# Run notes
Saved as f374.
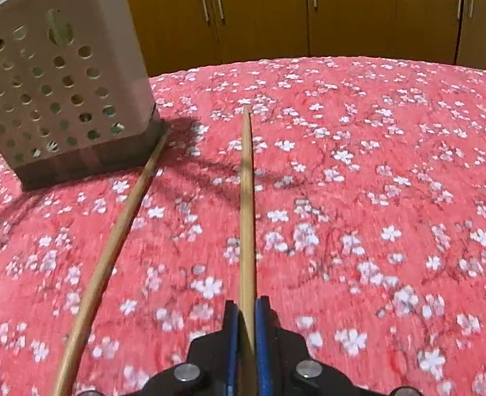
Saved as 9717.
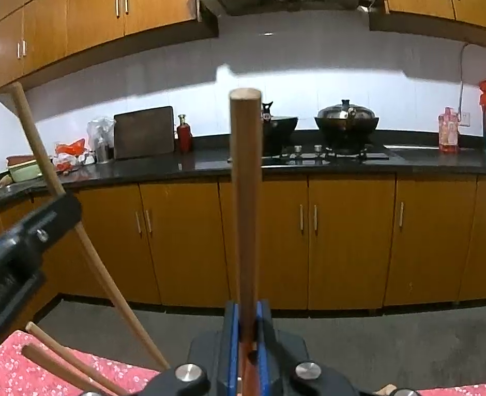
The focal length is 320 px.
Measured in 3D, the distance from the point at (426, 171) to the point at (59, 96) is 92.2 inches.
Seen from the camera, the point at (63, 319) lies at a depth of 59.9 inches.
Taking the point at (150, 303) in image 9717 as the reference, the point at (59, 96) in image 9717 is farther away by 15.0 inches.
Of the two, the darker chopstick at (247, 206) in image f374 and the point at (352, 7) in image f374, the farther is the point at (352, 7) in image f374.
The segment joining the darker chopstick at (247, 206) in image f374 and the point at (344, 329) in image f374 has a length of 3.2 inches.
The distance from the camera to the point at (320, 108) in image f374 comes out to 9.4 inches.
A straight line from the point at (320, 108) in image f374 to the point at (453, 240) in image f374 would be 5.7 inches long.
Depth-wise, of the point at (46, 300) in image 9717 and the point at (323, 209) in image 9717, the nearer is the point at (323, 209) in image 9717.
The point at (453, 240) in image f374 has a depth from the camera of 5.3 inches.
